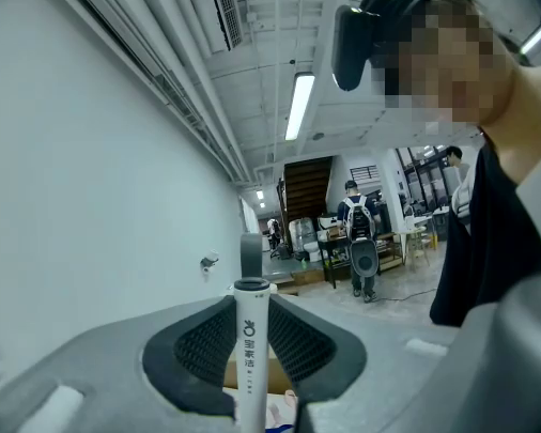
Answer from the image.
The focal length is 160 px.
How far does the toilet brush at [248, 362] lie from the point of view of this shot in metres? The toilet brush at [248, 362] sits about 0.10 m away.
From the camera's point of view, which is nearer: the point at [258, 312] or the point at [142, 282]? The point at [258, 312], it seems.
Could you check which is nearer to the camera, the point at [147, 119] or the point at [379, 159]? The point at [147, 119] sits closer.
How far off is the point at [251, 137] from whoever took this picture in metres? Somewhere near 2.71 m.
